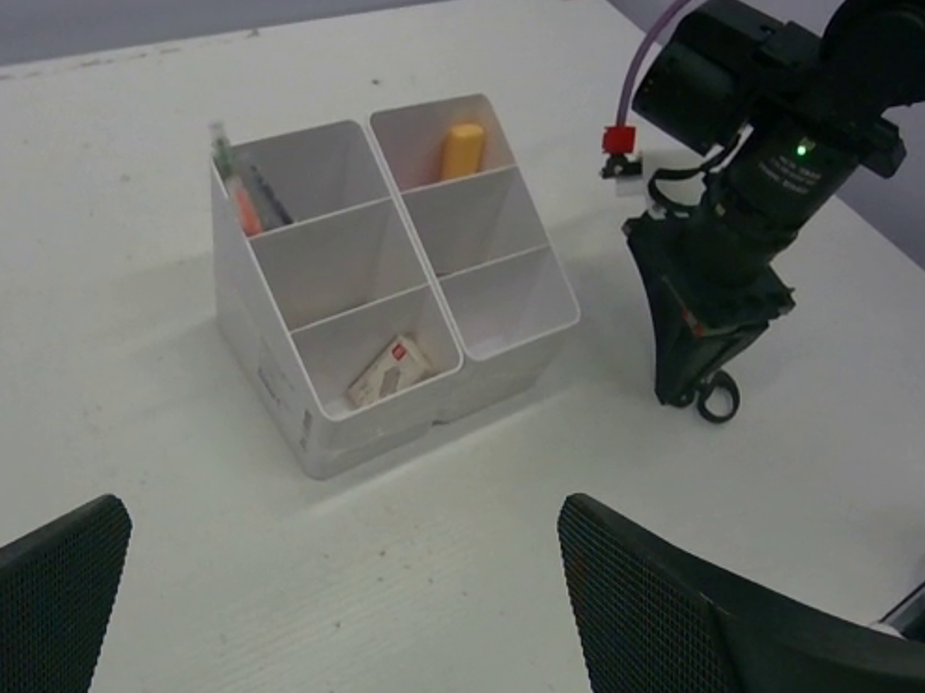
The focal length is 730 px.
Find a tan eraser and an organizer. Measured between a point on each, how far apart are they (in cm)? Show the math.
Tan eraser: pixel (391, 367), depth ≈ 44.4 cm
Organizer: pixel (326, 438), depth ≈ 39.7 cm
Offset across the image ≈ 5.6 cm
Depth offset = 44.4 - 39.7 = 4.7 cm
Distance = √(offset across the image² + depth offset²) = √(5.6² + 4.7²) = 7.3 cm
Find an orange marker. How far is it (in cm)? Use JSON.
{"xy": [460, 150], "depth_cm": 46.6}
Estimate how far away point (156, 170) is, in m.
0.559
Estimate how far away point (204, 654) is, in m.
0.375
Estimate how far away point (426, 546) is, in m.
0.431
